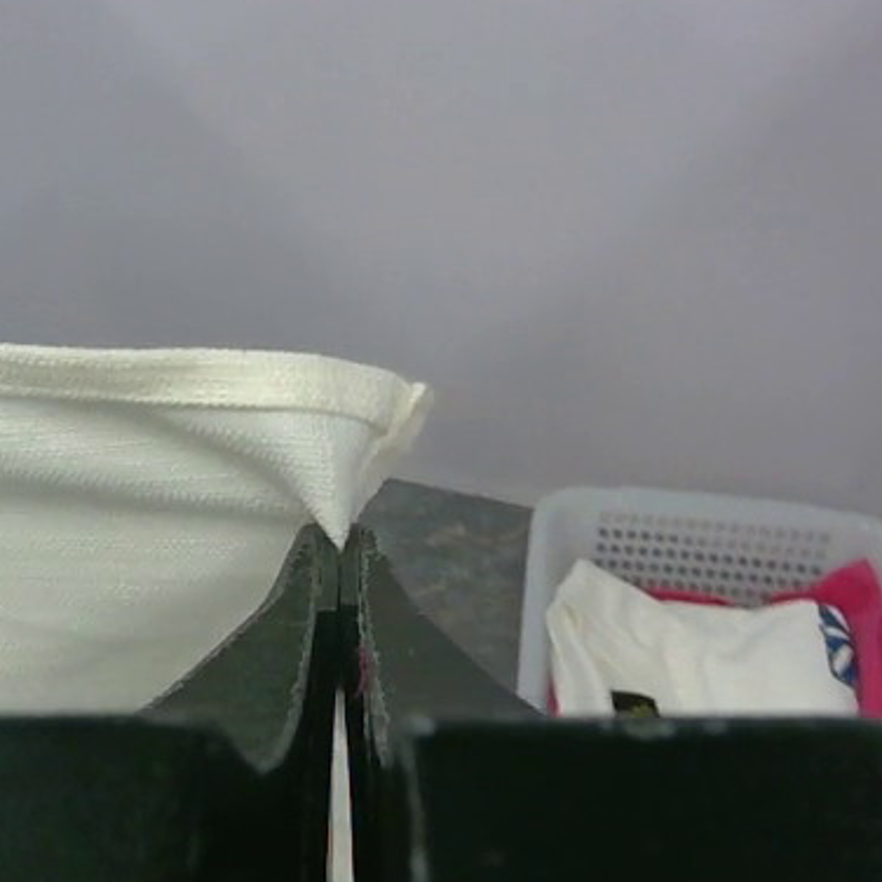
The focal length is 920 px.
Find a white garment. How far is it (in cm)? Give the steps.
Location: (695, 657)
Edge pixels: (550, 638), (847, 638)
Size in pixels = 847 - 550 = 297 px
Actual size ≈ 19.6 cm
Depth = focal length * actual size / size in pixels = 920 * 19.6 / 297 = 60.7 cm
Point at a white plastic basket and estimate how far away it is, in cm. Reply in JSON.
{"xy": [730, 547], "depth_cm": 67.7}
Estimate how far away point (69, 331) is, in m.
0.887
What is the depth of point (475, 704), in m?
0.079
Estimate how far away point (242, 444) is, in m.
0.153
